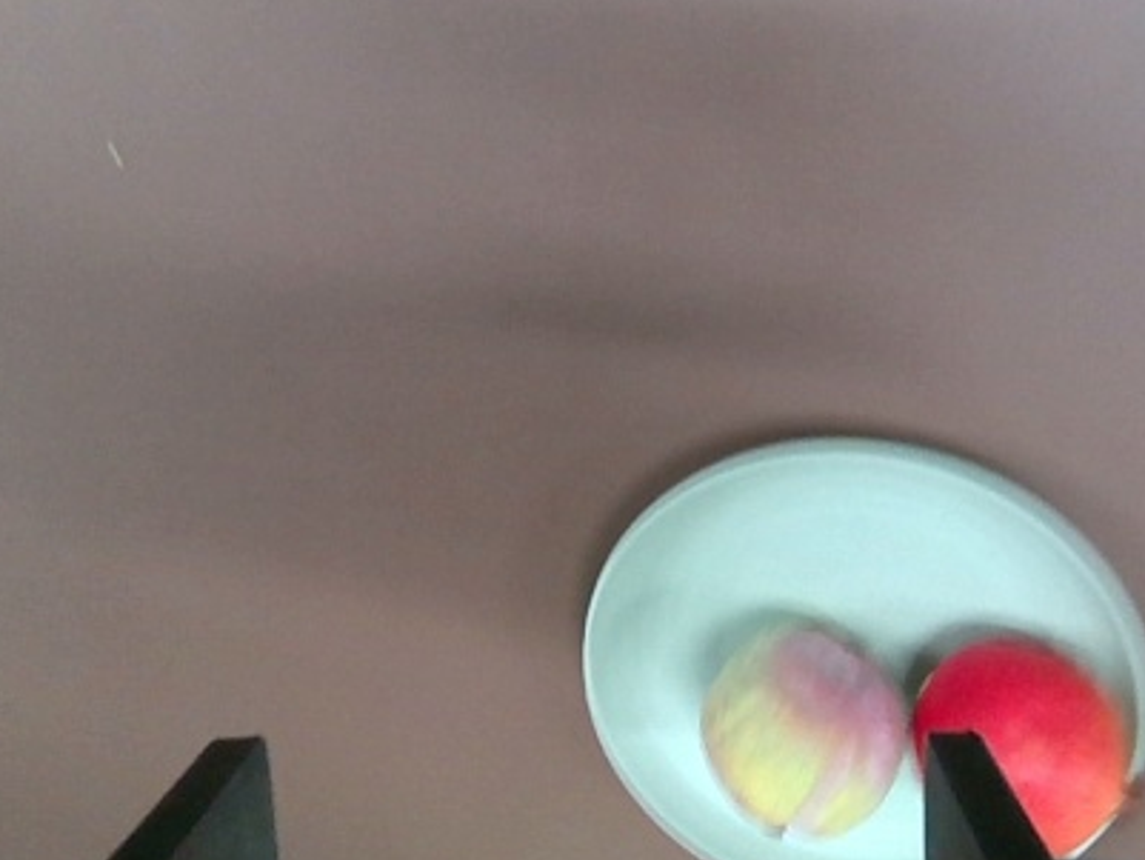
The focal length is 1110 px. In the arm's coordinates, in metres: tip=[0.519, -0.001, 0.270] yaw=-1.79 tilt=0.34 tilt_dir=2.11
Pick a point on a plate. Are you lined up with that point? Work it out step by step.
Plate: at (898, 544)
Spot straight below the gripper: (815, 272)
Gap right in the picture ≈ 0.037 m
Gap up in the picture ≈ -0.107 m
Picture right, in the arm's axes = (cos(yaw), sin(yaw)) = (cos(-1.79), sin(-1.79)) = (-0.217, -0.976)
Picture up, in the arm's axes = (-sin(yaw), cos(yaw)) = (0.976, -0.217)
Move = gap right × picture right + gap up × picture up = 0.037 × (-0.217, -0.976) + (-0.107) × (0.976, -0.217) = (-0.112, -0.013) m
Goal = tip + move = (0.519, -0.001) + (-0.112, -0.013) = (0.407, -0.014) m
Length of the move = √((-0.112)² + (-0.013)²) = 0.113 m
Lined up (within 0.02 m)? 0.113 ≥ 0.02, so no
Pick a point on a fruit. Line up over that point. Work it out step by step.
Fruit: at (800, 715)
Spot straight below the gripper: (815, 272)
Gap right in the picture ≈ 0.008 m
Gap up in the picture ≈ -0.150 m
Picture right, in the arm's axes = (cos(yaw), sin(yaw)) = (cos(-1.79), sin(-1.79)) = (-0.217, -0.976)
Picture up, in the arm's axes = (-sin(yaw), cos(yaw)) = (0.976, -0.217)
Move = gap right × picture right + gap up × picture up = 0.008 × (-0.217, -0.976) + (-0.150) × (0.976, -0.217) = (-0.148, 0.025) m
Goal = tip + move = (0.519, -0.001) + (-0.148, 0.025) = (0.371, 0.024) m
Length of the move = √((-0.148)² + 0.025²) = 0.150 m
Lined up already (within 0.02 m)? 0.150 ≥ 0.02, so no
